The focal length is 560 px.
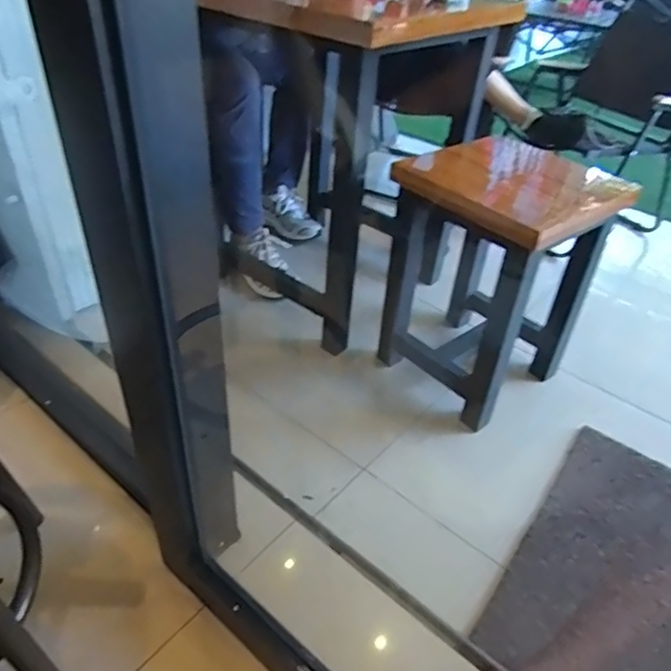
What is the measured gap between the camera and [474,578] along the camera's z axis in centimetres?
94.6

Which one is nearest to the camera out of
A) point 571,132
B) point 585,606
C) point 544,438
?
point 585,606

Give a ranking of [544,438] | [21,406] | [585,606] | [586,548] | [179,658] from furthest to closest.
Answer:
1. [544,438]
2. [21,406]
3. [586,548]
4. [585,606]
5. [179,658]

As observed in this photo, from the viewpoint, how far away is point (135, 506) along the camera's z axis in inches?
37.17

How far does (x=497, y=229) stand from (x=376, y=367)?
0.492 meters

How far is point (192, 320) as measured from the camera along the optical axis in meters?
1.101

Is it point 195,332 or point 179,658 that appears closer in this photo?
point 179,658

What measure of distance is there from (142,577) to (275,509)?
8.87 inches

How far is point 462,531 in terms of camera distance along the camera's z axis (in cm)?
101.5

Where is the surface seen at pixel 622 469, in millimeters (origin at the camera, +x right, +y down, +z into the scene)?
(575, 268, 1115)

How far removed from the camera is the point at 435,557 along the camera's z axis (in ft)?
3.211

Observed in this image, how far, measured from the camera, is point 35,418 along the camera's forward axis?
1.070 meters

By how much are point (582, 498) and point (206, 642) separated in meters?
0.722

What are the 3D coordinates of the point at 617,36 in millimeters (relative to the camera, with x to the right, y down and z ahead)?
(987, -1045, 1941)

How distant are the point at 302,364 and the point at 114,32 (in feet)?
3.270

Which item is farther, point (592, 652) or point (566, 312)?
point (566, 312)

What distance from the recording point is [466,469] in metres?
1.138

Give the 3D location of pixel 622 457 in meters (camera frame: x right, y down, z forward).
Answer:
(0.590, 0.251, 1.141)

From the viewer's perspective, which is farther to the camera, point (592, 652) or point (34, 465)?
point (34, 465)

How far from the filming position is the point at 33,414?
108.2 centimetres

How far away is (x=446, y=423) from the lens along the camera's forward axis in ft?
4.015

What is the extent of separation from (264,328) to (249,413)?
0.266m

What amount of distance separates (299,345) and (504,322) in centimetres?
52.5
